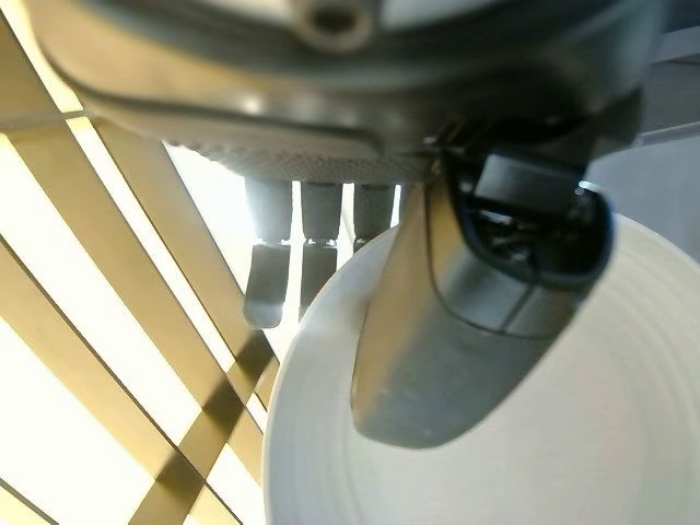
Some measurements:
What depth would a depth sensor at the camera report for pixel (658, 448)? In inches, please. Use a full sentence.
From the viewpoint of this photo, pixel (658, 448) is 5.2 inches away.
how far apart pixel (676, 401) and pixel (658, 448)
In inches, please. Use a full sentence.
The vector from pixel (676, 401) to pixel (658, 448) has a length of 0.8 inches.
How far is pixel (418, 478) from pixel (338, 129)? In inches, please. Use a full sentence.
Going straight from pixel (418, 478) to pixel (338, 129) covers 4.9 inches.
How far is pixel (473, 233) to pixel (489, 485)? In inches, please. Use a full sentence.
Between pixel (473, 233) and pixel (489, 485), the distance is 4.8 inches.
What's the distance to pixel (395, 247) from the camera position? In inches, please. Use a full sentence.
Pixel (395, 247) is at a depth of 2.9 inches.
